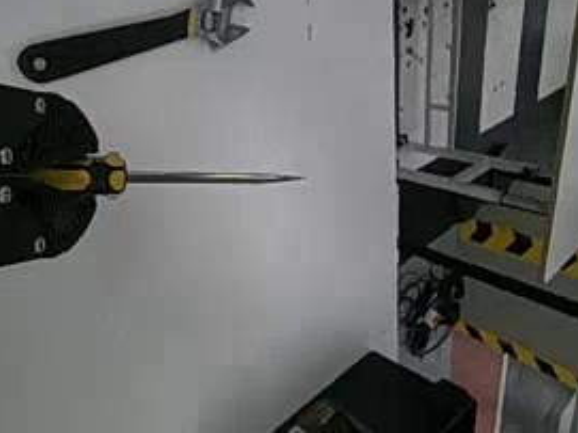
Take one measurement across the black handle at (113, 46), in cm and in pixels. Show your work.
Real size ≈ 12.5 cm
Edges: (20, 67), (187, 30)
Size in the image = sqrt((187 - 20)^2 + (67 - 30)^2) = 171 px
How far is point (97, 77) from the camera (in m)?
0.333
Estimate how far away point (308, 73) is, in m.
0.466
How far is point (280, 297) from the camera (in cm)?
51.6
